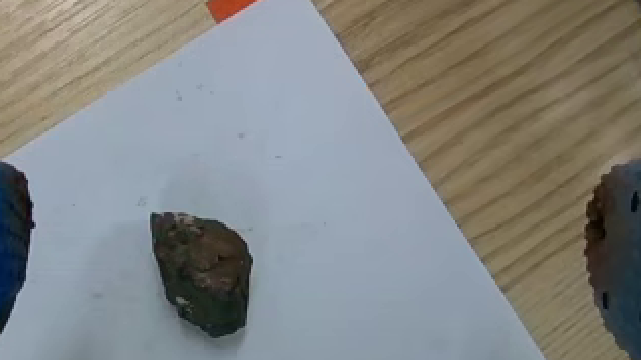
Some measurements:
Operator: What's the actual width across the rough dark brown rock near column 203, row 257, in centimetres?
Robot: 1.9 cm
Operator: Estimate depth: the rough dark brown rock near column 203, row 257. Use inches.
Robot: 6.3 in
